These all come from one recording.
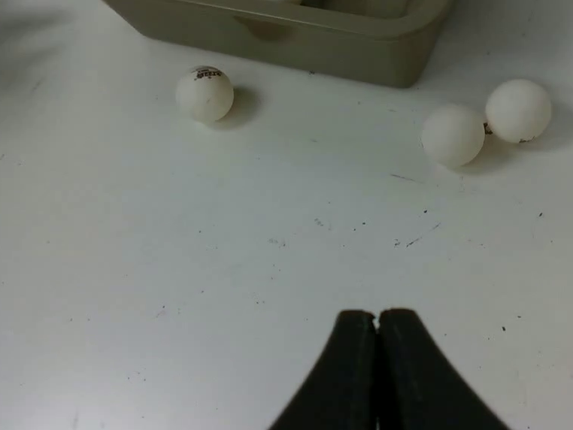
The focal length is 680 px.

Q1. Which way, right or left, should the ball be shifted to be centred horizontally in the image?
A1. left

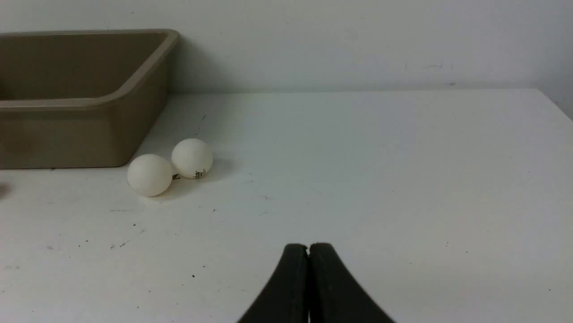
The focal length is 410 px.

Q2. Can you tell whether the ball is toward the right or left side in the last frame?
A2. left

